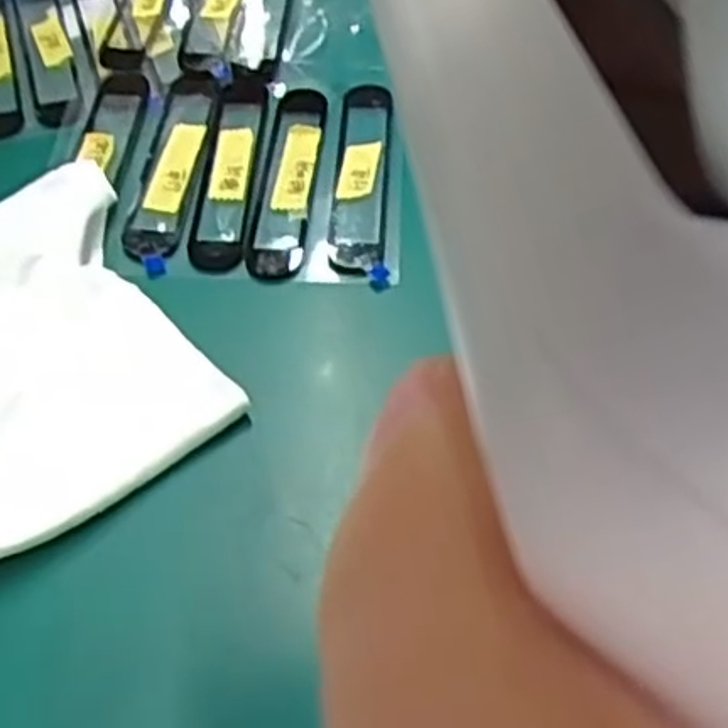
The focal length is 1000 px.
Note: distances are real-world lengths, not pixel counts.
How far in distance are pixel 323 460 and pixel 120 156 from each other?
12.4 centimetres

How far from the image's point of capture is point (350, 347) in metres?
0.26

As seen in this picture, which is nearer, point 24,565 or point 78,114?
point 24,565

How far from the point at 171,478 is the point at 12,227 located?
0.311ft

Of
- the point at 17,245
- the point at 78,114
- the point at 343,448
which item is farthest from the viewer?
the point at 78,114

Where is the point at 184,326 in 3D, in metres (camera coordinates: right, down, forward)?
(-0.047, -0.010, 0.262)

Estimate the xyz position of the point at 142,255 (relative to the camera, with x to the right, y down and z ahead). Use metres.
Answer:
(-0.061, -0.030, 0.276)

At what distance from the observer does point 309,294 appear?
26.8 centimetres

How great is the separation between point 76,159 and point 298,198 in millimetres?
67

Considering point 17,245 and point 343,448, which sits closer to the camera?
point 343,448

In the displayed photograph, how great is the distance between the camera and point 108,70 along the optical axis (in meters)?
0.33

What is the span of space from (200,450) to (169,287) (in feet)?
0.18

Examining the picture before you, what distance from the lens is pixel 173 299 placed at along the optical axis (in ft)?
0.88

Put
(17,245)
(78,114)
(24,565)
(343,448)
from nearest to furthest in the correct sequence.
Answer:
1. (24,565)
2. (343,448)
3. (17,245)
4. (78,114)

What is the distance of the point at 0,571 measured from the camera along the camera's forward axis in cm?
21.2

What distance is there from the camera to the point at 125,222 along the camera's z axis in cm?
28.3

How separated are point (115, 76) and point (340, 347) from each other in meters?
0.13

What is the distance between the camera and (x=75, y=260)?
263 mm

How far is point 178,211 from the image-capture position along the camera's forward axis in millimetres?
286

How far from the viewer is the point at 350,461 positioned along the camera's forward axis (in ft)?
0.77

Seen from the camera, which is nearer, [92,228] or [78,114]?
[92,228]

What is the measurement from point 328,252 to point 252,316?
0.03 metres

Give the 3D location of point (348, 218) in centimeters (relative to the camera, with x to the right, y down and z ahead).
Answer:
(-0.4, -4.1, 28.6)
